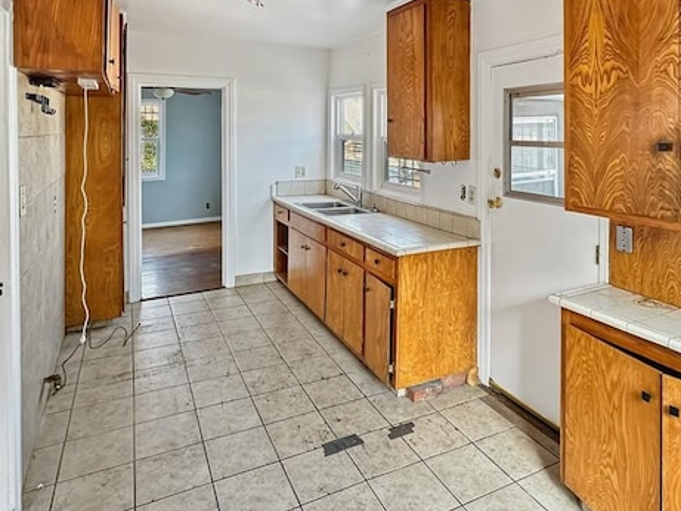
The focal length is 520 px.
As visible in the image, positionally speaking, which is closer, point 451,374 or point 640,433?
point 640,433

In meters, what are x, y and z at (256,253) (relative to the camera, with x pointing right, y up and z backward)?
(-0.83, 0.03, -5.28)

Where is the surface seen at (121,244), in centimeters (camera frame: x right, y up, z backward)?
(-171, 10, -425)

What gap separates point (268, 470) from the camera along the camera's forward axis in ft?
8.02

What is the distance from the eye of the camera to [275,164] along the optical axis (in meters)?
5.22

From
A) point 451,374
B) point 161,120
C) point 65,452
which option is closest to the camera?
point 65,452

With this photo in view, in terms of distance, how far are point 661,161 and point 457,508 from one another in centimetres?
156

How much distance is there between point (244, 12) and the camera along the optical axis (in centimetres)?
364

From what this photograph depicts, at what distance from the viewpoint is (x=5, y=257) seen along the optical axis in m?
2.02

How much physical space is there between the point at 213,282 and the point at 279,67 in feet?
7.49

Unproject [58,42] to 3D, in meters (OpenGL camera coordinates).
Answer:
(-1.08, 0.82, -2.03)

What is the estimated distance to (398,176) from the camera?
4.15m

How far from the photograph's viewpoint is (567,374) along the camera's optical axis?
205 cm

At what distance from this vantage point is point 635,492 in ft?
5.81

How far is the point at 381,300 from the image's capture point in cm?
307

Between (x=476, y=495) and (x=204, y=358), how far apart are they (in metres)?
2.10

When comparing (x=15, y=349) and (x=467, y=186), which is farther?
(x=467, y=186)

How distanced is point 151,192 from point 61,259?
512 centimetres

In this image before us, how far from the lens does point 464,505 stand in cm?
216

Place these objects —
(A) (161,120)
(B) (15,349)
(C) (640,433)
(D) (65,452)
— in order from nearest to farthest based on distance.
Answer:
(C) (640,433), (B) (15,349), (D) (65,452), (A) (161,120)

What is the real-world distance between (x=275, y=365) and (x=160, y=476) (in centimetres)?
117

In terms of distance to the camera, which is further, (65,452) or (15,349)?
(65,452)

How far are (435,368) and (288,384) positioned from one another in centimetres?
89
